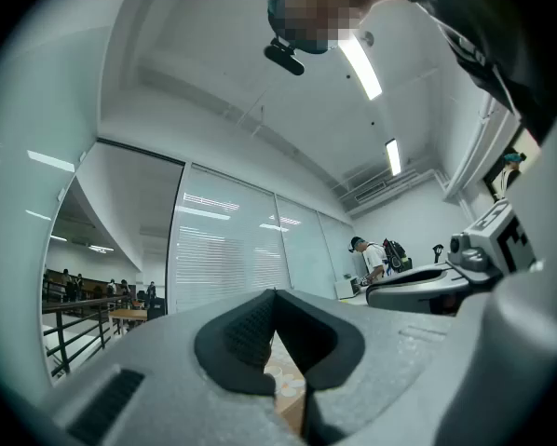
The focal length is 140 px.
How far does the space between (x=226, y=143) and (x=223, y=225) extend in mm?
1066

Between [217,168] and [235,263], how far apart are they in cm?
91.0

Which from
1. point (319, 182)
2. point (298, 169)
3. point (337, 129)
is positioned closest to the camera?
point (337, 129)

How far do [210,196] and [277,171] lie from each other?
1.19 m

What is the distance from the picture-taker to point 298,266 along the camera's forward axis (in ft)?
5.16

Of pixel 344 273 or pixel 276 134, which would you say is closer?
pixel 276 134

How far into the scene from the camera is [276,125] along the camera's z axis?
1856 millimetres

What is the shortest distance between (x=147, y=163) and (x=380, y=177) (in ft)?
15.28

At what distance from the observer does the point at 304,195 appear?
7.652 feet

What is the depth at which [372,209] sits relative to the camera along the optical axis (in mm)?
3625

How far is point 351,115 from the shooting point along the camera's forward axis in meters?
1.79

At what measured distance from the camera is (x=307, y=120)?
1842mm

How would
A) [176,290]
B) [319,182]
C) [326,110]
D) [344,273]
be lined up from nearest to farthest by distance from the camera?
[176,290] < [326,110] < [344,273] < [319,182]

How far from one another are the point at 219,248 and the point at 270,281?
561 millimetres

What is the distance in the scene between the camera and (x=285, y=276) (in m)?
1.39

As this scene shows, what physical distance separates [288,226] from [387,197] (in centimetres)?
324.8

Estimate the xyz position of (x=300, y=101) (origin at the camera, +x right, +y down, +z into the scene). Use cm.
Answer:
(31.0, -167.0, 156.3)

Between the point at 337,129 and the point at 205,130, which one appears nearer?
the point at 205,130

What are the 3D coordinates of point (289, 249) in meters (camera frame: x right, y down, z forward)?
(0.123, 0.299, 1.586)

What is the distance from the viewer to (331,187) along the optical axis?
3.58 meters

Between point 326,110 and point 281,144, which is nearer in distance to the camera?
point 326,110

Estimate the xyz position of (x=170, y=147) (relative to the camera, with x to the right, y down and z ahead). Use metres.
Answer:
(-0.954, -0.680, 0.976)

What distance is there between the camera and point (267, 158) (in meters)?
2.01
